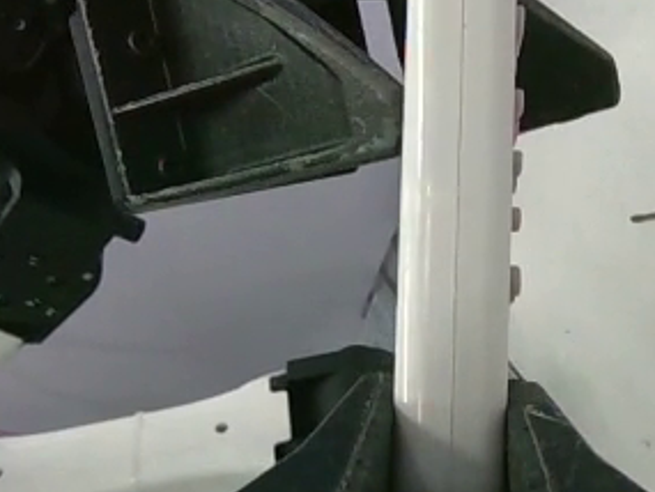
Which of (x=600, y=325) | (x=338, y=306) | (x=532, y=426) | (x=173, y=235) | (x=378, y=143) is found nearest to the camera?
(x=532, y=426)

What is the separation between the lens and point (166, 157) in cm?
22.4

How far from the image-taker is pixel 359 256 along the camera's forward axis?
81.1 centimetres

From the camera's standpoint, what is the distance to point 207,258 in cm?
78.3

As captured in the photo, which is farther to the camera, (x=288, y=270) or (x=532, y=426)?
(x=288, y=270)

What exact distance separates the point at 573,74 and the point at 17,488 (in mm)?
393

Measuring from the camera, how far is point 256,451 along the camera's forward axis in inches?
18.96

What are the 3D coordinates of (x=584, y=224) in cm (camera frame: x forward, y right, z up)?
(54.5, 15.9, 1.4)

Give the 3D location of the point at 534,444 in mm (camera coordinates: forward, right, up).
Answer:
(109, 26, -25)

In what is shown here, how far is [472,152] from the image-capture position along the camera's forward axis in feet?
0.416

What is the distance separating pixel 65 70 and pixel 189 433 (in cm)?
24.2

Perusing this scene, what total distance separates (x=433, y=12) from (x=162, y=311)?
2.261 ft

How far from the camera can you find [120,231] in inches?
13.74

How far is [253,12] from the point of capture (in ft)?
0.648

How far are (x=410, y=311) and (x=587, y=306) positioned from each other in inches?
16.57

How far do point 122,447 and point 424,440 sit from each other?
1.312 feet

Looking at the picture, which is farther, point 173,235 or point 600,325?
point 173,235

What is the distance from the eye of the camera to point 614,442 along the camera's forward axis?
47.0cm

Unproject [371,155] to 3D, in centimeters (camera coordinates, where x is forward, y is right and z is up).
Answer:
(17.7, 0.9, 1.8)

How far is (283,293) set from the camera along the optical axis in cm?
81.2

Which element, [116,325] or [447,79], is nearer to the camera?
[447,79]

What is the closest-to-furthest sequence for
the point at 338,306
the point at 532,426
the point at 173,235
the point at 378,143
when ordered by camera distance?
the point at 532,426 < the point at 378,143 < the point at 173,235 < the point at 338,306

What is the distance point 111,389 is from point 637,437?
19.89 inches
